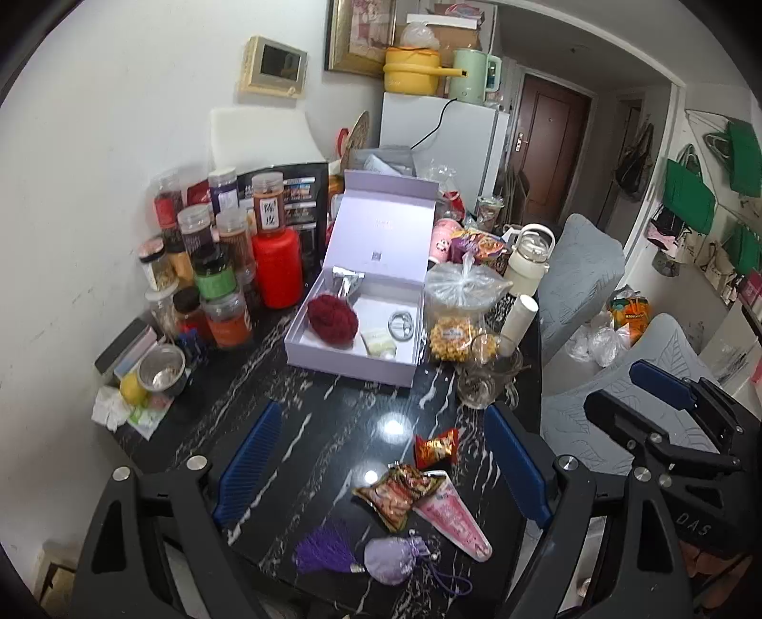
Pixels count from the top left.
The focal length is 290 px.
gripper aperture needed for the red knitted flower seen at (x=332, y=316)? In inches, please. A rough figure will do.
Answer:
4 in
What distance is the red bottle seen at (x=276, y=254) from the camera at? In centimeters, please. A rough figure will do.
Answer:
51 cm
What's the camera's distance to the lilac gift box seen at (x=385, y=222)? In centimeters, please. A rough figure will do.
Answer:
64 cm
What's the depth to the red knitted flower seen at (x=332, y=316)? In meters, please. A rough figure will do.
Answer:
0.52 m
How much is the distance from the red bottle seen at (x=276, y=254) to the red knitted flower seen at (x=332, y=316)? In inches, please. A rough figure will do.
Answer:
6 in
